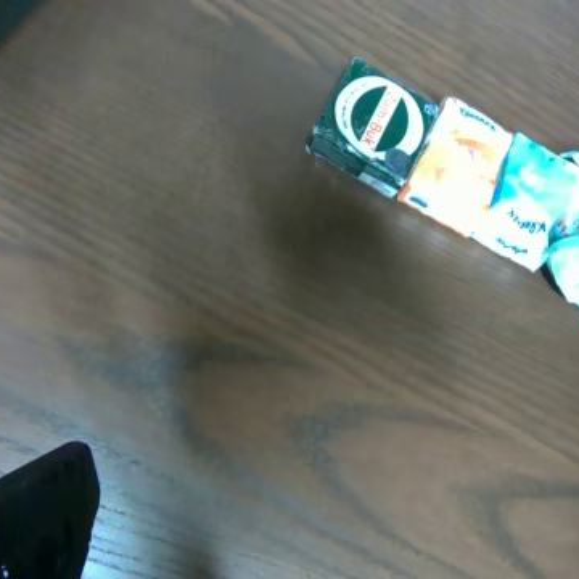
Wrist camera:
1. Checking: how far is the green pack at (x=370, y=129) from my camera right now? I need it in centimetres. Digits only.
30.5
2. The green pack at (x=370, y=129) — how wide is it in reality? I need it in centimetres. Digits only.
6.0
